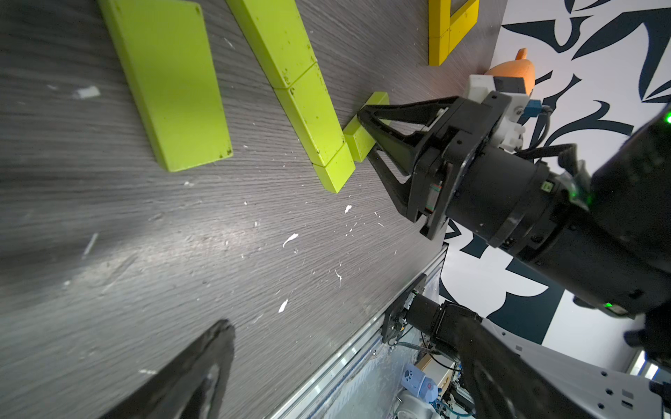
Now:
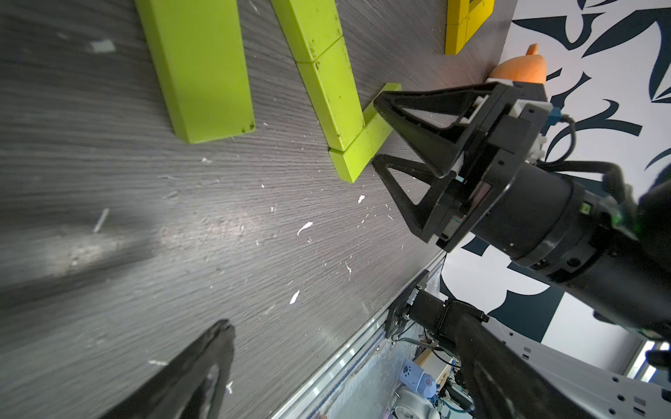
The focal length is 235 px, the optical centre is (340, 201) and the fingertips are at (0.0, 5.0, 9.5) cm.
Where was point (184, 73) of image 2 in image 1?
[160, 109]
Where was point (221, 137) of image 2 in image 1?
[200, 164]
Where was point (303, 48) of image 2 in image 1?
[277, 76]
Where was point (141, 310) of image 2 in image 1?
[130, 323]
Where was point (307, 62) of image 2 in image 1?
[282, 89]
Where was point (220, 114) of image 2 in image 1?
[197, 143]
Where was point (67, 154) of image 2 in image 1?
[58, 187]
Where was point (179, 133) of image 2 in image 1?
[161, 163]
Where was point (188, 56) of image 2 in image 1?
[165, 95]
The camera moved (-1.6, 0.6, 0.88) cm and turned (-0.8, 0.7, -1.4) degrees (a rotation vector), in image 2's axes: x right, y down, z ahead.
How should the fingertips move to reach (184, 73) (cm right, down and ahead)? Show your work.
Match in image 1: (160, 109)
Lens distortion: small
With the camera's turn undone = (160, 109) rotated by (0.8, -0.7, 1.4) degrees = (157, 100)
Disparity in x = 157 - 184 = -27 px
Pixels from centre = 157 - 340 = -183 px
Depth = (focal length * move right - pixels from centre * move ahead) / disparity = (235 * (-1.6) - (-183) * 0.88) / (-27) = (-376 - (-161.04)) / (-27) = -214.96 / (-27) = 8.0 cm
Right of the camera ~ -5.3 cm
Down from the camera ~ -4.1 cm
Offset = (right, down, depth) - fingertips = (-5.3, -4.1, 8.0) - (0.0, 5.0, 9.5) = (-5.3, -9.1, -1.5) cm
Between the fingers? no
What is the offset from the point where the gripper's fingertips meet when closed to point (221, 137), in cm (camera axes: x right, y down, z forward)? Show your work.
Match in image 1: (200, 164)
Lens distortion: small
With the camera's turn undone = (200, 164) rotated by (0.8, -0.7, 1.4) degrees = (197, 157)
Disparity in x = 197 - 221 = -24 px
Pixels from centre = 197 - 340 = -143 px
Depth = (focal length * move right - pixels from centre * move ahead) / disparity = (235 * (-1.6) - (-143) * 0.88) / (-24) = (-376 - (-125.84)) / (-24) = -250.16 / (-24) = 10.4 cm
Right of the camera = (x - centre x) * depth / focal length = (221 - 340) * 10.4 / 235 = -5.3 cm
Down from the camera = (y - centre y) * depth / focal length = (137 - 201) * 10.4 / 235 = -2.8 cm
Offset = (right, down, depth) - fingertips = (-5.3, -2.8, 10.4) - (0.0, 5.0, 9.5) = (-5.3, -7.8, 0.9) cm
Between the fingers? no
